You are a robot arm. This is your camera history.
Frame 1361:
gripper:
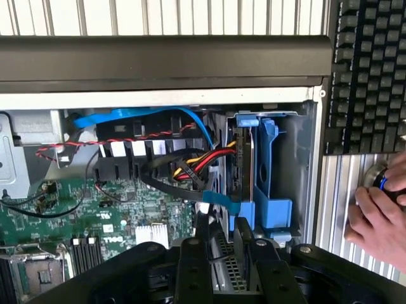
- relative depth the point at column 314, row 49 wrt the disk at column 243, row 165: -0.031 meters
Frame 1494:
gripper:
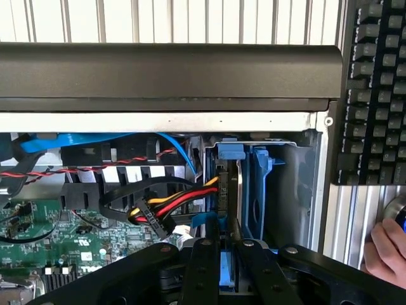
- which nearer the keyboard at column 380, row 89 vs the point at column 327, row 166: the point at column 327, row 166
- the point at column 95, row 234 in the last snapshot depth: 0.311 meters
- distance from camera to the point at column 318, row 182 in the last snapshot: 0.152 meters
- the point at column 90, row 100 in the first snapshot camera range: 0.171 meters
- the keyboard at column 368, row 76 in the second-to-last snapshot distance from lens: 0.323 meters
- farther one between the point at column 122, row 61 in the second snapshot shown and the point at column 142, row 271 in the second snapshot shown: the point at column 122, row 61 in the second snapshot shown
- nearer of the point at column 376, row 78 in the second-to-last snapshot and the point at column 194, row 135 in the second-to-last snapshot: the point at column 194, row 135 in the second-to-last snapshot
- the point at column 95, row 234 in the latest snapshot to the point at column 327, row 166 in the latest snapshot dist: 0.280 meters
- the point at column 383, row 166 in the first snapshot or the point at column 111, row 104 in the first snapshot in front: the point at column 111, row 104 in the first snapshot
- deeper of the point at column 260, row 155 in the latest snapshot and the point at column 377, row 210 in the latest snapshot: the point at column 377, row 210 in the latest snapshot
